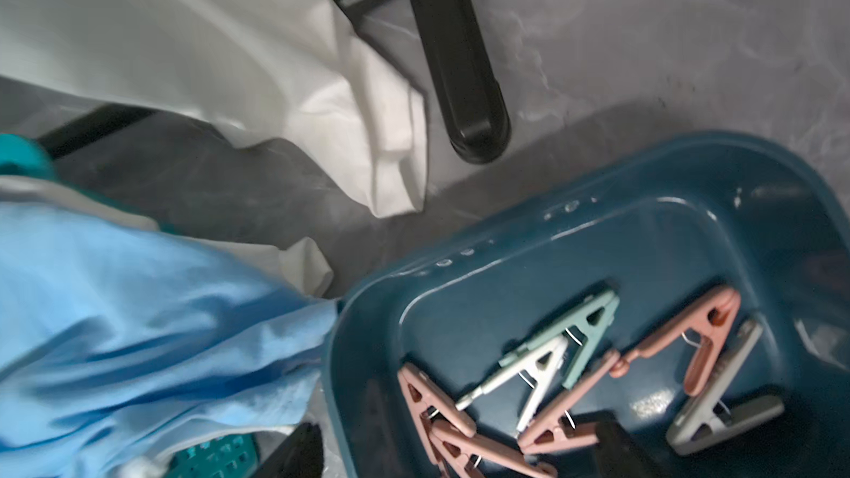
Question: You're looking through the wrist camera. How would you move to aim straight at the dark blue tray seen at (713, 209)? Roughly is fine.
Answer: Go 6 inches to the right and 0 inches up.

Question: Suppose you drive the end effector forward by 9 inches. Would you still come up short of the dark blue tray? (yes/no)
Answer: No.

